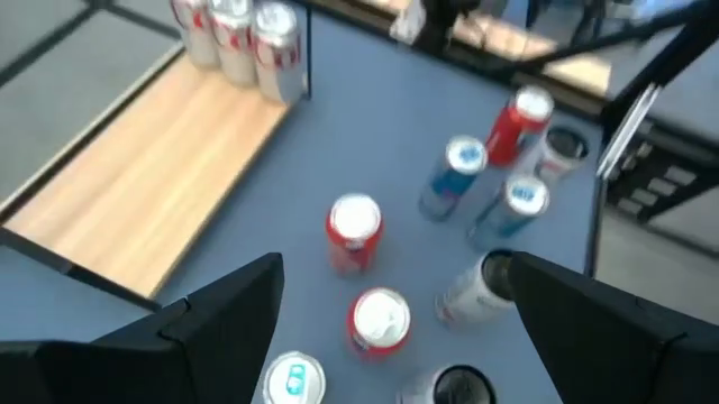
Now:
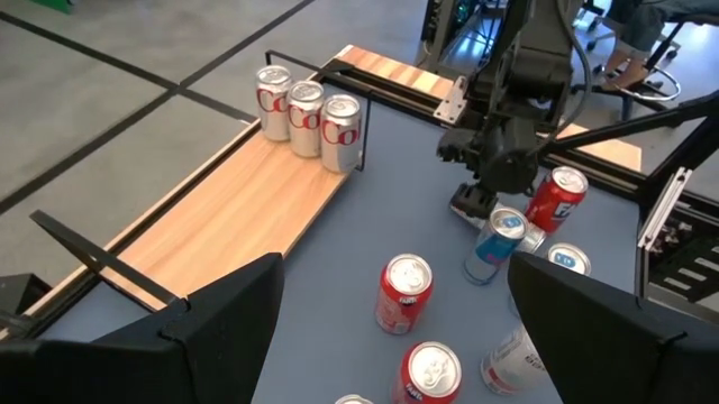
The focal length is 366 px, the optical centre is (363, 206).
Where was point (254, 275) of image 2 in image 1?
on the gripper
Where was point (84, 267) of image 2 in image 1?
out of view
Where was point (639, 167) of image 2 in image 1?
[607, 86]
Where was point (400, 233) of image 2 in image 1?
[352, 169]
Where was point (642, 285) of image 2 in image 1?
[597, 217]
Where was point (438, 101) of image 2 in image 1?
[395, 12]
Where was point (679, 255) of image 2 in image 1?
[636, 175]
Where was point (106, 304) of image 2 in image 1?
[17, 268]
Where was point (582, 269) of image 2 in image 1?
[541, 204]
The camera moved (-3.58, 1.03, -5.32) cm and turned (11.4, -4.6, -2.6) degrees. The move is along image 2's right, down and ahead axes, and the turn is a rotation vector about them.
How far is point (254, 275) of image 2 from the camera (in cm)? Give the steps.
Match in image 1: it moves with the camera, so can't triangulate
Estimated depth ≈ 8.7 cm
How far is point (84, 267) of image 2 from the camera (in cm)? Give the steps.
Match in image 1: out of view, so can't triangulate
Estimated depth ≈ 53.9 cm
